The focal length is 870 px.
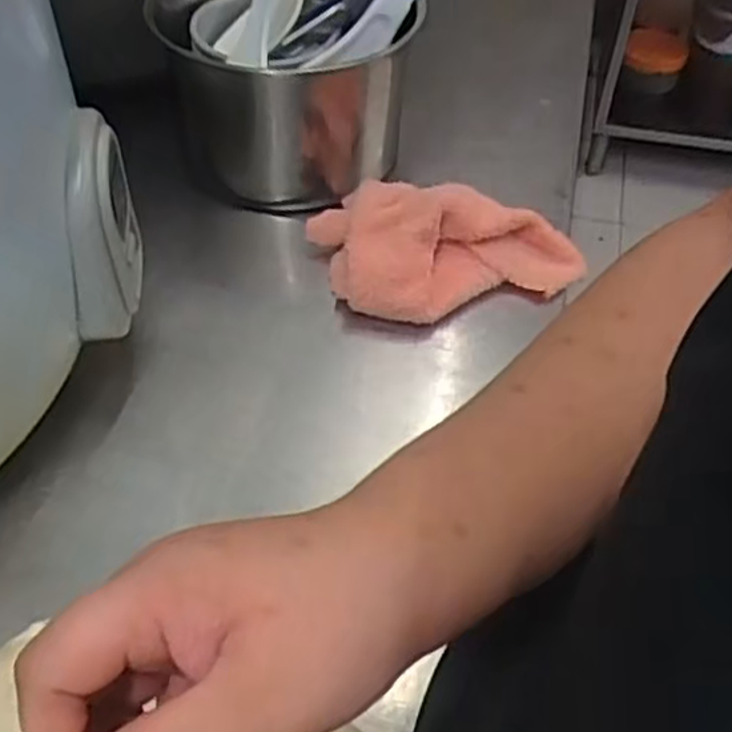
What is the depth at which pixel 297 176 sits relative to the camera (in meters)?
0.63

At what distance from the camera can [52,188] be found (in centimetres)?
44.1

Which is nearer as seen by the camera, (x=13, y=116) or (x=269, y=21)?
(x=13, y=116)

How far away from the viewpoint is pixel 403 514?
26.3cm

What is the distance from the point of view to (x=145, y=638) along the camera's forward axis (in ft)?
0.77

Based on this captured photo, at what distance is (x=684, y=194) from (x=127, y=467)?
1766 mm

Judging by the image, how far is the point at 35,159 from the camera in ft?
1.42

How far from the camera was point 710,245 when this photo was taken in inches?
13.83

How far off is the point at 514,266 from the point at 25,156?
12.24 inches

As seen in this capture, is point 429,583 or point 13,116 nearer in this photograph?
point 429,583

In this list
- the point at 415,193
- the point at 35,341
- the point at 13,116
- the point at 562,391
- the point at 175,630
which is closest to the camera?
the point at 175,630

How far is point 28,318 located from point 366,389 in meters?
0.20

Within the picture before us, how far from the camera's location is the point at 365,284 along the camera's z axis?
1.825ft

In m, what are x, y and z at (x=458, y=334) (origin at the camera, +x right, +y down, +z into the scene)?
(0.059, -0.020, 0.554)

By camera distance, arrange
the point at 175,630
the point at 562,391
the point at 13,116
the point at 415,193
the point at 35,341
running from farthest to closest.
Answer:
the point at 415,193
the point at 35,341
the point at 13,116
the point at 562,391
the point at 175,630

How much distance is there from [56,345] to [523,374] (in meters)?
0.28

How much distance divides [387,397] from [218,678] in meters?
0.32

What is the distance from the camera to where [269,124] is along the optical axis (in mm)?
582

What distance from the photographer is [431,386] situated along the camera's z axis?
1.751 feet

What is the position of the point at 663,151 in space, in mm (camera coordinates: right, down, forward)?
(655, -473, 1926)

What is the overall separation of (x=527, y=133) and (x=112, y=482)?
448 mm

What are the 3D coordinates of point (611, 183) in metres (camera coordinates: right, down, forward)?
(0.550, -0.410, 1.959)

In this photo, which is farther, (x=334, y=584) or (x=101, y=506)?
(x=101, y=506)
